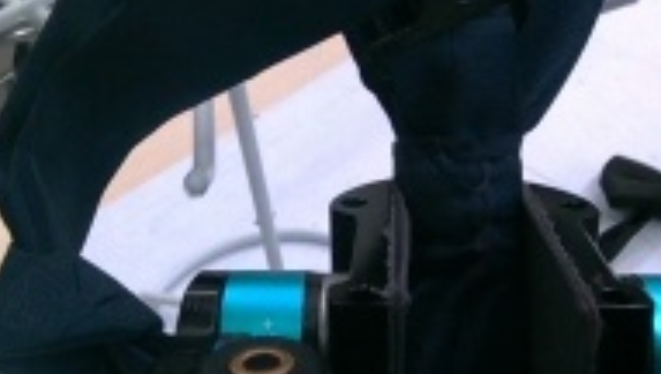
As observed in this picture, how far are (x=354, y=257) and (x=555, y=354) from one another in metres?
0.03

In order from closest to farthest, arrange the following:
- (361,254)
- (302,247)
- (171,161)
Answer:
(361,254) → (302,247) → (171,161)

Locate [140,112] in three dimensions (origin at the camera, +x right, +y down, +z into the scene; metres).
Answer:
(-0.022, -0.008, 0.089)

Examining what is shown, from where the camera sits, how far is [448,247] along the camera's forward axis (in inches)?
3.82

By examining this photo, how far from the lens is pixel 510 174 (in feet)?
0.33

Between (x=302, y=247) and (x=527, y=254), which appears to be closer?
(x=527, y=254)

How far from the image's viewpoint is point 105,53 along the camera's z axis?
0.285ft

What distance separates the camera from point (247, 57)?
0.296 feet

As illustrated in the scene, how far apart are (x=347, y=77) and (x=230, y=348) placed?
40.9 centimetres

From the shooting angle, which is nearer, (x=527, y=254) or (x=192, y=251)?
(x=527, y=254)

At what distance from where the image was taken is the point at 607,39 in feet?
1.59

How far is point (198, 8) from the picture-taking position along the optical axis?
8.7 cm

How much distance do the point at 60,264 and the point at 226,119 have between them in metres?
0.37

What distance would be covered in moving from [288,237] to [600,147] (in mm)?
181

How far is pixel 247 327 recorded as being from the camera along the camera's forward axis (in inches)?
3.37

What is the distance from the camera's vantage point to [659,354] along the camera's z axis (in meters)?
0.08

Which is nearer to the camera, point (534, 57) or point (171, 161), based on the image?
point (534, 57)

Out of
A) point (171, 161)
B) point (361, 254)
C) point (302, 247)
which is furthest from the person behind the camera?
point (171, 161)

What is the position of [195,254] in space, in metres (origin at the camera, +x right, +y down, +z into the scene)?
(-0.066, 0.034, 0.377)

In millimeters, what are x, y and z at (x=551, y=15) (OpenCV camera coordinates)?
(29, -22, 98)

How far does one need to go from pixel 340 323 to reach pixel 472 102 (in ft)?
0.11

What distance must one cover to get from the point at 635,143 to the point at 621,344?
0.37m

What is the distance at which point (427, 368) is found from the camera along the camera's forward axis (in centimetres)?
9.3
